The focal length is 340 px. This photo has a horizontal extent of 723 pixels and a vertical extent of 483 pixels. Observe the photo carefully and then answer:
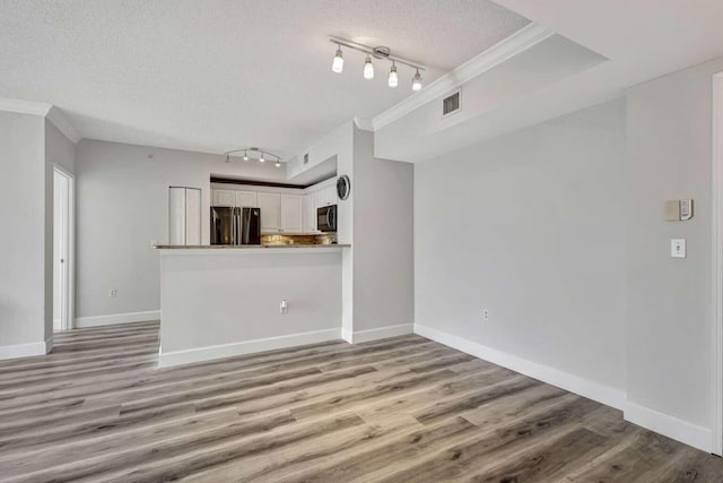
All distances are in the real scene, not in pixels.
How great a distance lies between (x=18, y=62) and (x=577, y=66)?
13.8ft

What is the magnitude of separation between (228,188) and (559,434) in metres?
5.96

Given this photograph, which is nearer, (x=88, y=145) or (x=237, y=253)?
(x=237, y=253)

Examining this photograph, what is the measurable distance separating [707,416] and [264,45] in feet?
12.3

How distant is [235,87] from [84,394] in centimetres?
296

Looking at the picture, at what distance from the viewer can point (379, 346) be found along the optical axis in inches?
159

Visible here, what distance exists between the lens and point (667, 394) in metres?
2.19

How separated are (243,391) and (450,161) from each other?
3236mm

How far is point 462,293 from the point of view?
3.89m

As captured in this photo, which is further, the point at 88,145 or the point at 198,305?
the point at 88,145

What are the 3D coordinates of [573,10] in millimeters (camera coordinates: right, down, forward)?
(997, -1085, 1609)

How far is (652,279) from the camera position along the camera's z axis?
2.27 m

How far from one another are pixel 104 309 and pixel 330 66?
4.88 metres

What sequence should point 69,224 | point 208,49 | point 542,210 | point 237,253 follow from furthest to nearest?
point 69,224, point 237,253, point 542,210, point 208,49

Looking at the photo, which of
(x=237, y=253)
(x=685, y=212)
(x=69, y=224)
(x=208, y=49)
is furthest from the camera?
(x=69, y=224)

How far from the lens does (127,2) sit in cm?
205

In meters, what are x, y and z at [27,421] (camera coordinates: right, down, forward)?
(-2.34, 1.26, 2.40)

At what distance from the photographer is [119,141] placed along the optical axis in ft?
16.9

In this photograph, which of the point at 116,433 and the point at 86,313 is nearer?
the point at 116,433

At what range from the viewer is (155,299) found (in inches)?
214

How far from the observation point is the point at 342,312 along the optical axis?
4.42 m

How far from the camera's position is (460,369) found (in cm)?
334

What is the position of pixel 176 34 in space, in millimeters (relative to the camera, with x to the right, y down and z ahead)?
(-1279, -1432, 2367)
